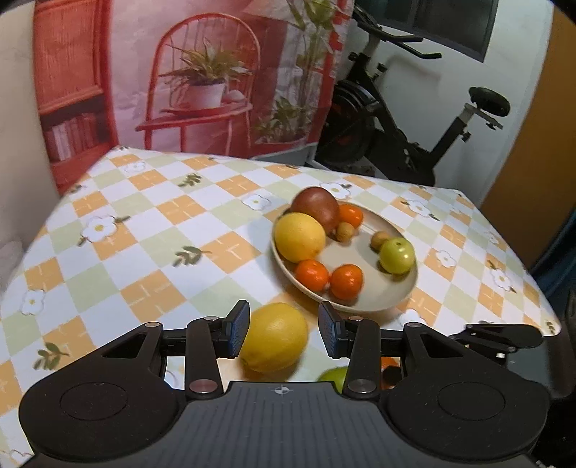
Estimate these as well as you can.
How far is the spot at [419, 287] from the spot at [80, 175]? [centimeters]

83.5 cm

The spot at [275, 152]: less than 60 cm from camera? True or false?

false

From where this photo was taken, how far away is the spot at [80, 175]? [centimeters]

58.4 cm

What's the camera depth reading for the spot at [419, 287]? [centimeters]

32.9 cm

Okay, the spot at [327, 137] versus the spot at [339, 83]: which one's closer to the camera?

the spot at [339, 83]

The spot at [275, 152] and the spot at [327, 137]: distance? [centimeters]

40.6 cm

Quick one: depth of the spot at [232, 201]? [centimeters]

39.7 cm

